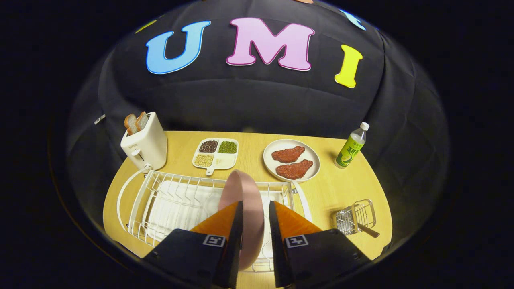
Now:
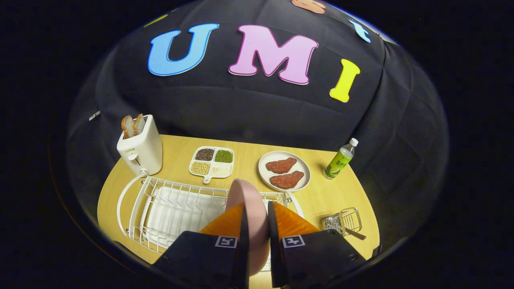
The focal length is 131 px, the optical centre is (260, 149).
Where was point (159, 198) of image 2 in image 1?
[161, 192]
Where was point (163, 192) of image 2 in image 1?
[165, 185]
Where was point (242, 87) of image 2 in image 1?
[242, 77]
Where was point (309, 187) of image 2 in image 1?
[318, 177]
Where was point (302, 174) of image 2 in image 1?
[311, 163]
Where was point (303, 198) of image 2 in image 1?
[312, 189]
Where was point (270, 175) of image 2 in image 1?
[277, 165]
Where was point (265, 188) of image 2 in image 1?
[270, 178]
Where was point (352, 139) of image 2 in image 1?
[363, 123]
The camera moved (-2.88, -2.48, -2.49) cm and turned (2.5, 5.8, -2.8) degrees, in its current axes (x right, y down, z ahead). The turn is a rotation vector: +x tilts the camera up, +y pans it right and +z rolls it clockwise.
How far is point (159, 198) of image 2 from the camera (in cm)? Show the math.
Match in image 1: (161, 192)
Lens distortion: too large to triangulate
Depth ~ 28.2 cm
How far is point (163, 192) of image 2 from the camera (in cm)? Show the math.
Match in image 1: (165, 185)
Lens distortion: too large to triangulate
Depth ~ 30.5 cm
